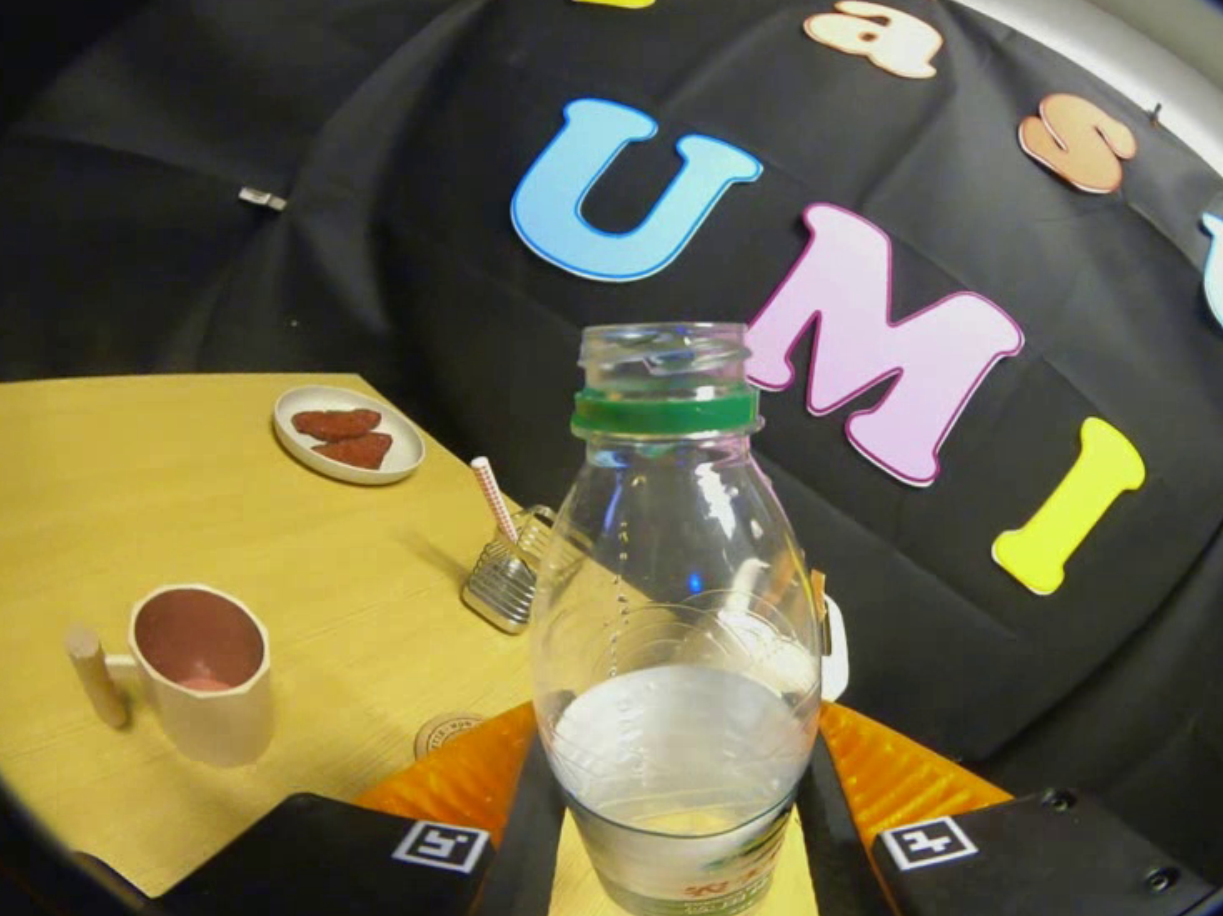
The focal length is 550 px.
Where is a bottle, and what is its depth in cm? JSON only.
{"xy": [673, 632], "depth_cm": 8.7}
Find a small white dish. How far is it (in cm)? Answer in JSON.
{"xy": [304, 398], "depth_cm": 62.2}
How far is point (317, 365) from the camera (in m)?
0.854
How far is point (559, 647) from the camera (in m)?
0.092
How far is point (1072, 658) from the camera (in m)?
0.687
